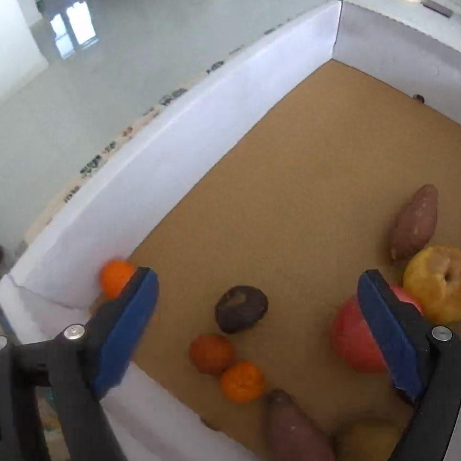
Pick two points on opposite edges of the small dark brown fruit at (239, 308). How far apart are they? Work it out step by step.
Physical span: about 3.0 cm
Edges: (224, 293), (255, 324)
Span in the image = sqrt((255 - 224)^2 + (324 - 293)^2) = 44 px
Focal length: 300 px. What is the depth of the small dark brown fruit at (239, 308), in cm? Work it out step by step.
Distance = focal length * physical span / span in the image = 300 * 3.0 / 44 = 20.5 cm
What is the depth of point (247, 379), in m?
0.17
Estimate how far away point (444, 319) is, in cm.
16.5
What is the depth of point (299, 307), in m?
0.22
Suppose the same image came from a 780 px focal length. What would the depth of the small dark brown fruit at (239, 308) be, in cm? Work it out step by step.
Distance = focal length * physical span / span in the image = 780 * 3.0 / 44 = 53.2 cm
